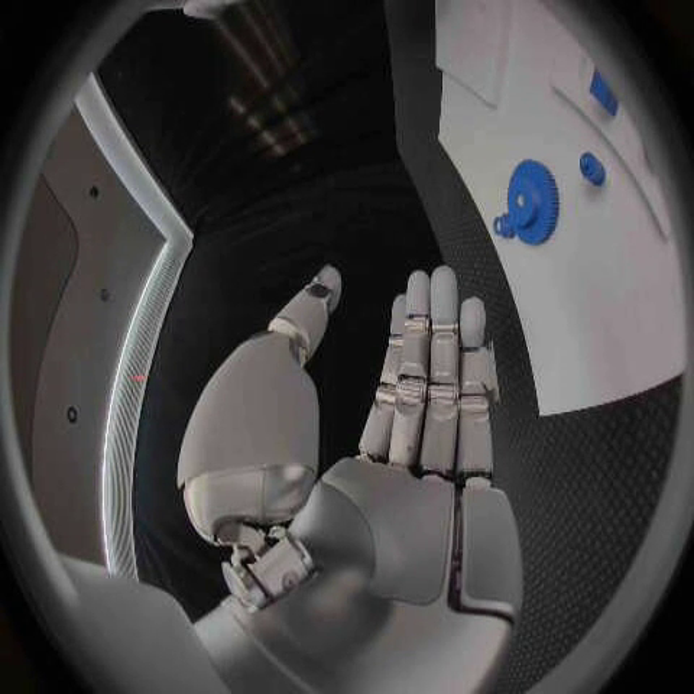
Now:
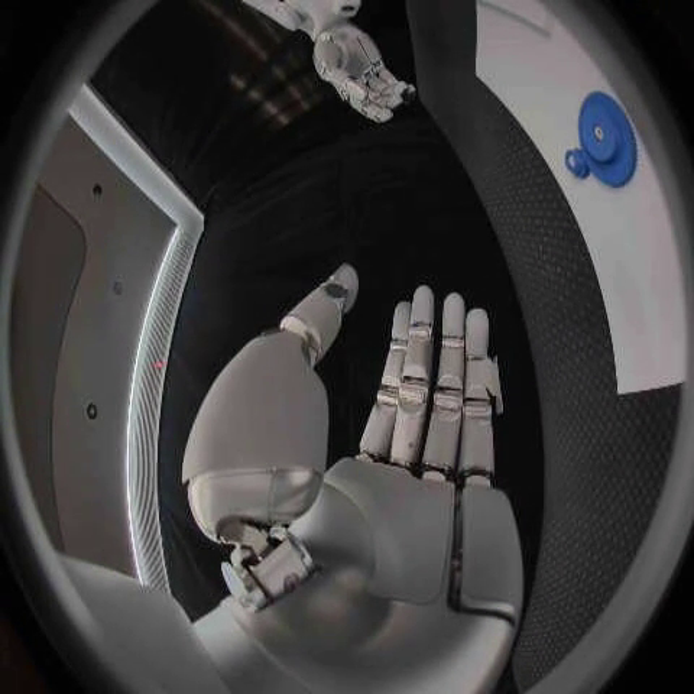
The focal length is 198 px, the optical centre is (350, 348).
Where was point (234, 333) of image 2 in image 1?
[217, 353]
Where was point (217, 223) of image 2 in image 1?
[205, 243]
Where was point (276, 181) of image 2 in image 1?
[265, 210]
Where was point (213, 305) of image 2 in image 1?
[197, 324]
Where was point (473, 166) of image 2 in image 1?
[434, 215]
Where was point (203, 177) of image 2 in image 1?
[195, 196]
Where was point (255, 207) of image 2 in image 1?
[243, 233]
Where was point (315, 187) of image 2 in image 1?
[300, 220]
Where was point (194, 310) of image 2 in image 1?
[178, 326]
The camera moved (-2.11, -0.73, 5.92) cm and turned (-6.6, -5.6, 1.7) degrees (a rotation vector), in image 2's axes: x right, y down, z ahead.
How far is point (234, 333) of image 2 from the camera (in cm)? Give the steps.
Match in image 1: (217, 353)
Lens distortion: too large to triangulate
Estimated depth ≈ 95.1 cm
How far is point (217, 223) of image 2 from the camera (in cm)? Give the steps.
Match in image 1: (205, 243)
Lens distortion: too large to triangulate
Estimated depth ≈ 130.2 cm
